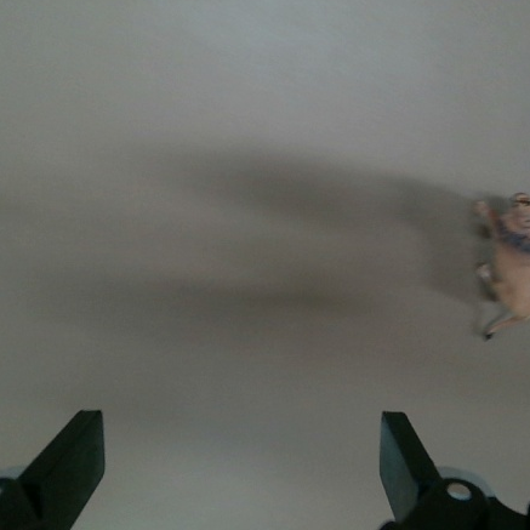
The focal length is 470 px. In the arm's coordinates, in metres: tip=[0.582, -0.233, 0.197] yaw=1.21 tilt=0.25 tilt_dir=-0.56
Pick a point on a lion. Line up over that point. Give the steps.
Lion: at (524, 233)
Spot straight below the gripper: (272, 235)
Error right in the picture: about 0.160 m
Error up in the picture: about 0.020 m
Picture right, in the arm's axes = (cos(yaw), sin(yaw)) = (cos(1.21), sin(1.21)) = (0.353, 0.936)
Picture up, in the arm's axes = (-sin(yaw), cos(yaw)) = (-0.936, 0.353)
Move = error right * picture right + error up * picture up = 0.160 * (0.353, 0.936) + 0.020 * (-0.936, 0.353) = (0.038, 0.157) m
Goal = tip + move = (0.582, -0.233) + (0.038, 0.157) = (0.620, -0.076) m
Length of the move = sqrt(0.038^2 + 0.157^2) = 0.162 m
Already lined up (within 0.02 m)? 0.162 >= 0.02, so no
